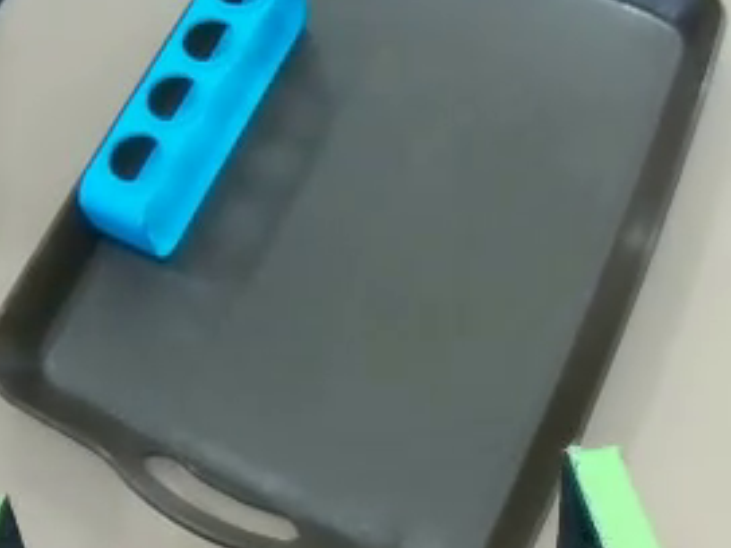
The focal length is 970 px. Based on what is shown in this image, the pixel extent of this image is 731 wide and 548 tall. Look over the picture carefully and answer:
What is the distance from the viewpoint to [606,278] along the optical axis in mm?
508

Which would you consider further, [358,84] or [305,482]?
[358,84]

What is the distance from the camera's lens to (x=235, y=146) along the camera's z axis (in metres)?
0.53

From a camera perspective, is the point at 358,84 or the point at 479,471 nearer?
the point at 479,471

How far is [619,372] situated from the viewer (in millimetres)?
499

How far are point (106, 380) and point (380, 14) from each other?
263 mm

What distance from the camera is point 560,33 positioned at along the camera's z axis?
0.56 metres

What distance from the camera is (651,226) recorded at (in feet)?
1.60

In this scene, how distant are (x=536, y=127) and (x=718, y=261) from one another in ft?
0.42

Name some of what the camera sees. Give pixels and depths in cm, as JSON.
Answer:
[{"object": "rack", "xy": [189, 100], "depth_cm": 48.3}]

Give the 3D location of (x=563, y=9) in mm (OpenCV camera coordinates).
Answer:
(122, -156, 568)

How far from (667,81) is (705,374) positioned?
0.563 feet

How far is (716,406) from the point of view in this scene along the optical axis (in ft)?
1.62

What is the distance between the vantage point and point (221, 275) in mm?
509

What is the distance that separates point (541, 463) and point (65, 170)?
1.000 feet

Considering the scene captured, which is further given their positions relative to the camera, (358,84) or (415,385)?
(358,84)

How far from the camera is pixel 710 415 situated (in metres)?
0.49

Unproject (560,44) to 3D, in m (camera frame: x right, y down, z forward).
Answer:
(0.117, -0.133, 0.558)
